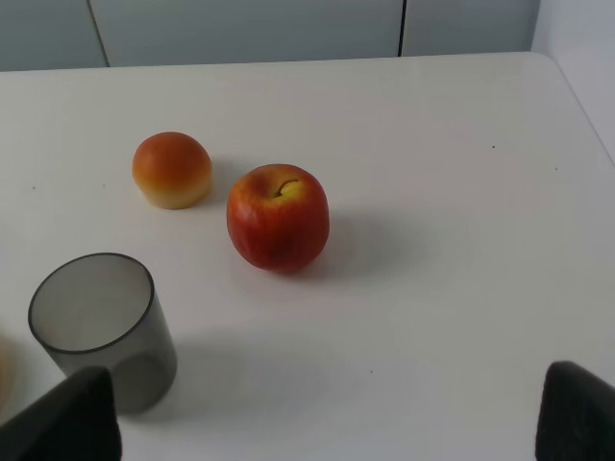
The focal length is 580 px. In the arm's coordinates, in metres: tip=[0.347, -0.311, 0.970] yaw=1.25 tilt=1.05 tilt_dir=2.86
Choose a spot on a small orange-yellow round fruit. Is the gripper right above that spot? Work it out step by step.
Small orange-yellow round fruit: pixel (171, 169)
Spot straight below the gripper: below the image
Offset right in the image ≈ -0.128 m
Offset up in the image ≈ 0.288 m
Image right, in the arm's axes = (cos(yaw), sin(yaw)) = (cos(1.25), sin(1.25)) = (0.315, 0.949)
Image up, in the arm's axes = (-sin(yaw), cos(yaw)) = (-0.949, 0.315)
Move = offset right × image right + offset up × image up = -0.128 × (0.315, 0.949) + 0.288 × (-0.949, 0.315) = (-0.314, -0.031) m
Target = tip + move = (0.347, -0.311) + (-0.314, -0.031) = (0.033, -0.342) m
Distance to move = √((-0.314)² + (-0.031)²) = 0.316 m
Lined up (within 0.02 m)? 0.316 ≥ 0.02, so no
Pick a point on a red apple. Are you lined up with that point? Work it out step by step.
Red apple: pixel (279, 219)
Spot straight below the gripper: below the image
Offset right in the image ≈ -0.035 m
Offset up in the image ≈ 0.210 m
Image right, in the arm's axes = (cos(yaw), sin(yaw)) = (cos(1.25), sin(1.25)) = (0.315, 0.949)
Image up, in the arm's axes = (-sin(yaw), cos(yaw)) = (-0.949, 0.315)
Move = offset right × image right + offset up × image up = -0.035 × (0.315, 0.949) + 0.210 × (-0.949, 0.315) = (-0.210, 0.033) m
Target = tip + move = (0.347, -0.311) + (-0.210, 0.033) = (0.137, -0.278) m
Distance to move = √((-0.210)² + 0.033²) = 0.213 m
Lined up (within 0.02 m)? 0.213 ≥ 0.02, so no
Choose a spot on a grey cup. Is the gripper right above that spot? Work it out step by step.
Grey cup: pixel (101, 326)
Spot straight below the gripper: below the image
Offset right in the image ≈ -0.152 m
Offset up in the image ≈ 0.138 m
Image right, in the arm's axes = (cos(yaw), sin(yaw)) = (cos(1.25), sin(1.25)) = (0.315, 0.949)
Image up, in the arm's axes = (-sin(yaw), cos(yaw)) = (-0.949, 0.315)
Move = offset right × image right + offset up × image up = -0.152 × (0.315, 0.949) + 0.138 × (-0.949, 0.315) = (-0.179, -0.101) m
Target = tip + move = (0.347, -0.311) + (-0.179, -0.101) = (0.168, -0.412) m
Distance to move = √((-0.179)² + (-0.101)²) = 0.206 m
Lined up (within 0.02 m)? 0.206 ≥ 0.02, so no
